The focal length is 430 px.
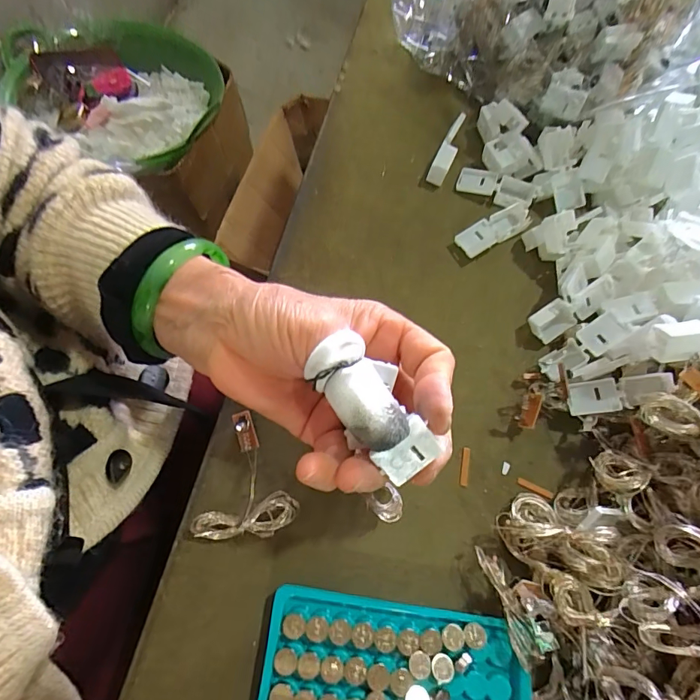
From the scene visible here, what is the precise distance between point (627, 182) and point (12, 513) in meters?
0.411

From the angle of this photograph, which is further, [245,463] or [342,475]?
[245,463]

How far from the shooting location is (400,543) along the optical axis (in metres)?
0.241

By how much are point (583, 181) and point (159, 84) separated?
94.4 centimetres

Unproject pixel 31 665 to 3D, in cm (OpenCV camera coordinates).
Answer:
(-13.2, 13.1, 17.8)

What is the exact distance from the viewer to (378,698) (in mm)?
205

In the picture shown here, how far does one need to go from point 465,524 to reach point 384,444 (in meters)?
0.114

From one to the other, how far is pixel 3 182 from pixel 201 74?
2.631 ft

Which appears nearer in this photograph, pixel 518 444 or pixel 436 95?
pixel 518 444

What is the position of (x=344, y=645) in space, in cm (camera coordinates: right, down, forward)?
(-0.3, 14.6, 21.1)

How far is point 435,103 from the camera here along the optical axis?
0.339m

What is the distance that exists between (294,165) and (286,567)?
0.834m

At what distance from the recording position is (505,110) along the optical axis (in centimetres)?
31.1

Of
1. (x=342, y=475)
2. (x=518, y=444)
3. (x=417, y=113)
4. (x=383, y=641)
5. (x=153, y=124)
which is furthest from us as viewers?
(x=153, y=124)

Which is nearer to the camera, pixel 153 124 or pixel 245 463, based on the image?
pixel 245 463

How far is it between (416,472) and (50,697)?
243 mm

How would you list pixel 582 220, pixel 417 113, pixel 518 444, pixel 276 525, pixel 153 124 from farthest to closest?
pixel 153 124
pixel 417 113
pixel 582 220
pixel 518 444
pixel 276 525

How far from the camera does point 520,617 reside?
21.6cm

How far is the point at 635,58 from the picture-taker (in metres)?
0.316

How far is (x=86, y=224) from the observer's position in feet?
0.822

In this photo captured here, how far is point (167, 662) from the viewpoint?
0.218m

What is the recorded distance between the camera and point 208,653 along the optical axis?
22.0 cm

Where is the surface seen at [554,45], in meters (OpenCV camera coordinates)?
(0.150, -0.223, 0.314)
